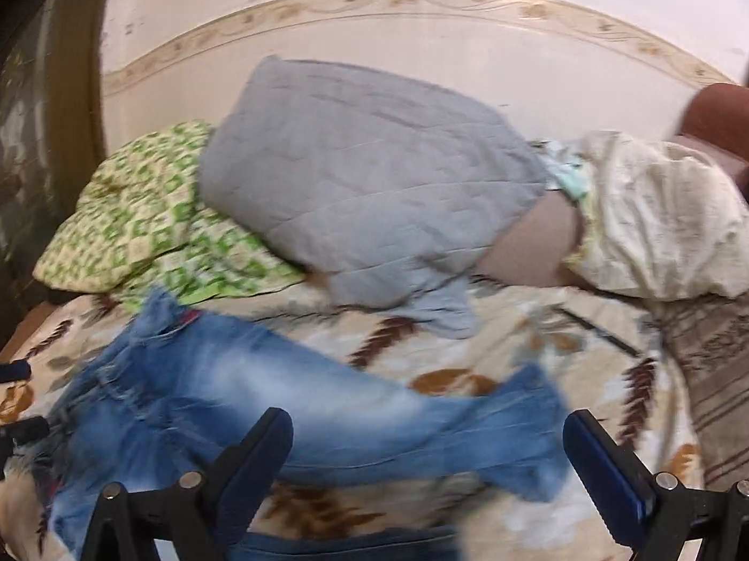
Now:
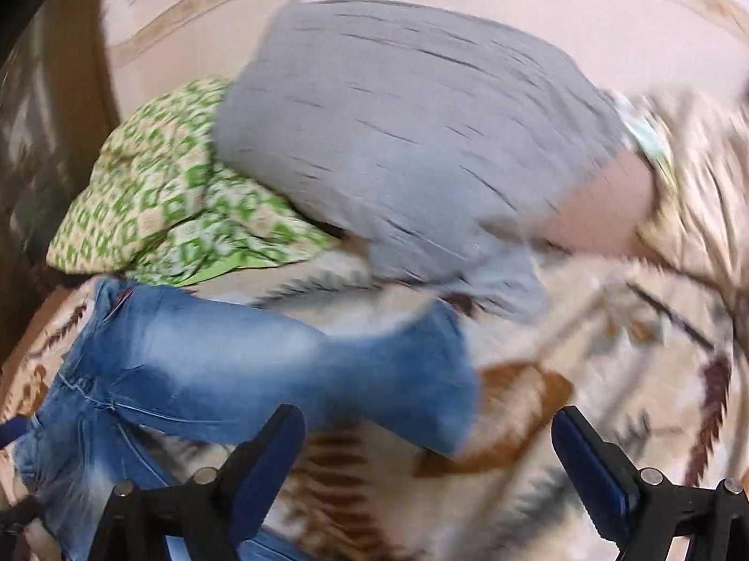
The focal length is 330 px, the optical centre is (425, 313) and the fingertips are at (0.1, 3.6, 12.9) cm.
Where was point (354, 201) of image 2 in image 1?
[318, 241]
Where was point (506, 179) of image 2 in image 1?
[443, 222]
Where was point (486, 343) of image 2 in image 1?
[425, 356]
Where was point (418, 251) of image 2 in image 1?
[371, 283]
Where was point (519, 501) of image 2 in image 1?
[459, 478]
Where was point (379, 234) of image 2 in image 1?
[338, 269]
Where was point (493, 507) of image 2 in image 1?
[438, 483]
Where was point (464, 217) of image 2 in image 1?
[408, 255]
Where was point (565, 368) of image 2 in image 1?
[494, 374]
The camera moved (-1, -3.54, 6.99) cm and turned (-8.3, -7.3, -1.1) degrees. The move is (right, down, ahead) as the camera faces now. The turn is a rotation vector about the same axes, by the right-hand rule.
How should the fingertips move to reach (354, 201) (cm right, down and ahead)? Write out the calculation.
Same point in image 1: (318, 241)
Lens distortion: too large to triangulate
Depth by eye: about 32.8 cm
Right of the camera: about -7.4 cm
Down from the camera: about -11.8 cm
From the fingertips = (right, down, depth) - fingertips = (-7.4, -11.8, 32.8) - (0.1, 3.6, 12.9) = (-7.5, -15.4, 19.9) cm
Is that point where the fingertips would close? no
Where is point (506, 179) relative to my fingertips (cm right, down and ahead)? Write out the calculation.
Same point in image 1: (443, 222)
Lens distortion: too large to triangulate
Depth by eye: about 31.3 cm
Right of the camera: about 8.4 cm
Down from the camera: about -13.9 cm
From the fingertips = (right, down, depth) - fingertips = (8.4, -13.9, 31.3) - (0.1, 3.6, 12.9) = (8.3, -17.5, 18.4) cm
Is that point where the fingertips would close? no
